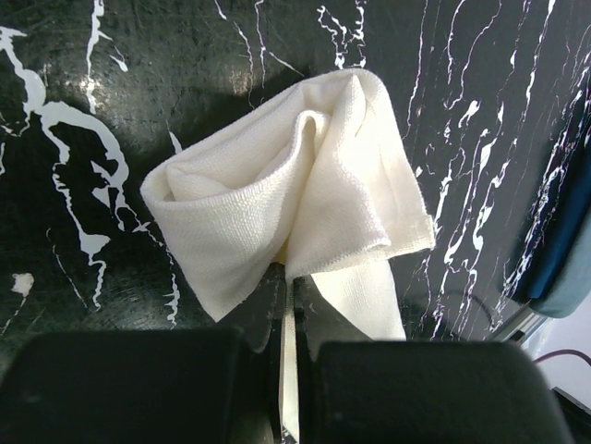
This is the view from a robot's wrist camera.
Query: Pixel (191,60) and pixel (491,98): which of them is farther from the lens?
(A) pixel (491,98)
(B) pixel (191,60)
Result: A
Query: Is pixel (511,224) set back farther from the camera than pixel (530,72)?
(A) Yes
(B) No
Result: A
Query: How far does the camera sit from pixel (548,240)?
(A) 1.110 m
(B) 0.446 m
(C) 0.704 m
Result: B
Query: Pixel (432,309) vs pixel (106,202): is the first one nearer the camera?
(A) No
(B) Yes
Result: A
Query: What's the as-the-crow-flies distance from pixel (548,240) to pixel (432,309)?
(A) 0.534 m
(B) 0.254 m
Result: B
